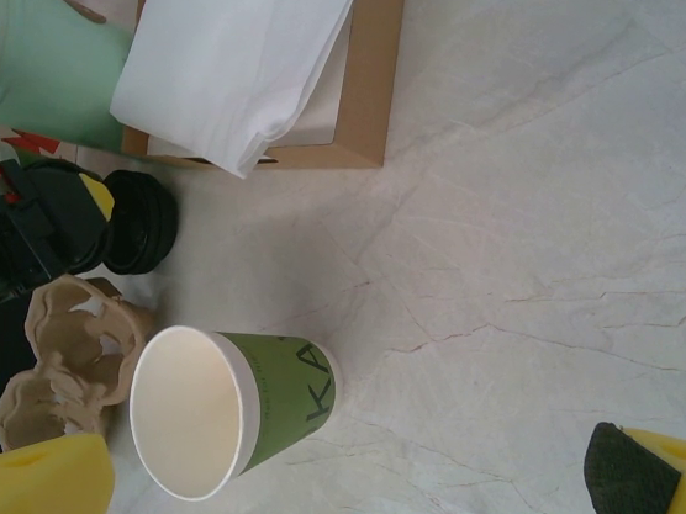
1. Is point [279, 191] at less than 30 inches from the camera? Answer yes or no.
Yes.
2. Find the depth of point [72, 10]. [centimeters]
Point [72, 10] sits about 36.0 centimeters away.
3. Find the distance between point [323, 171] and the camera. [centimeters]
About 34.6 centimeters from the camera.
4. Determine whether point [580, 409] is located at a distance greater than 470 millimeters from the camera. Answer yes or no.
No.
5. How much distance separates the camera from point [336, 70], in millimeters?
About 277 millimeters.
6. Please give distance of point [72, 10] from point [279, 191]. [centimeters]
Best guess: 20.2 centimeters.
